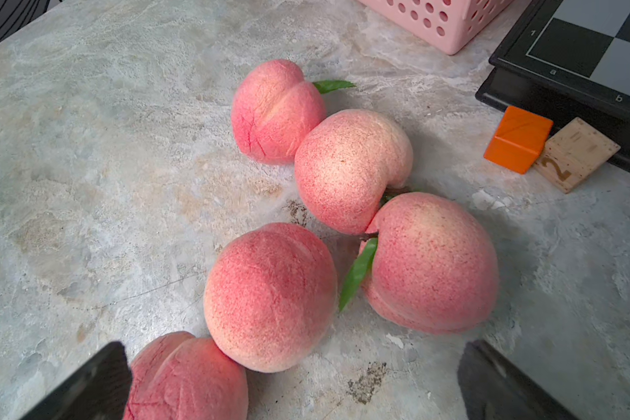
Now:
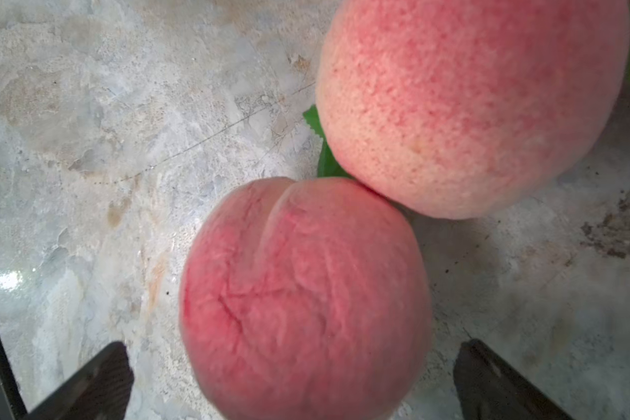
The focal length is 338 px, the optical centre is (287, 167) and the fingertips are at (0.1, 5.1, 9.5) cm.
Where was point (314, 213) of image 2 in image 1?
[183, 364]
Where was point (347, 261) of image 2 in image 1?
[189, 391]
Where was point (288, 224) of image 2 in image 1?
[169, 369]
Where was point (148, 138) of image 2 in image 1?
[117, 281]
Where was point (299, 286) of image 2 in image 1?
[164, 402]
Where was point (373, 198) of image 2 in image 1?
[220, 357]
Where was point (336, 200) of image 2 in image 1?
[197, 357]
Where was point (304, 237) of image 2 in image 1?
[174, 377]
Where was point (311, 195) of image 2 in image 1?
[187, 353]
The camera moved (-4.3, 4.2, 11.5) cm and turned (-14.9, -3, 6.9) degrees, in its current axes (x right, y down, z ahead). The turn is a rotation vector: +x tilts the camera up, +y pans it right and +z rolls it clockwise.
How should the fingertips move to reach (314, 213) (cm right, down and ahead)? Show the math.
Same point in image 1: (183, 364)
Lens distortion: small, but non-square pixels can throw off triangulation
Depth: about 8.4 cm
Right of the camera = (x - centre x) * depth / focal length = (314 - 287) * 8.4 / 338 = 0.7 cm
Down from the camera = (y - centre y) * depth / focal length = (213 - 167) * 8.4 / 338 = 1.1 cm
Offset = (right, down, depth) - fingertips = (0.7, 1.1, 8.4) - (0.1, 5.1, 9.5) = (0.6, -4.0, -1.1) cm
If I closed now, would that point be between the fingertips? no
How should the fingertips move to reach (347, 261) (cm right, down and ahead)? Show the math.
Same point in image 1: (189, 391)
Lens distortion: small, but non-square pixels can throw off triangulation
Depth: about 7.7 cm
Right of the camera = (x - centre x) * depth / focal length = (347 - 287) * 7.7 / 338 = 1.4 cm
Down from the camera = (y - centre y) * depth / focal length = (261 - 167) * 7.7 / 338 = 2.1 cm
Offset = (right, down, depth) - fingertips = (1.4, 2.1, 7.7) - (0.1, 5.1, 9.5) = (1.3, -3.0, -1.8) cm
If I closed now, would that point be between the fingertips? no
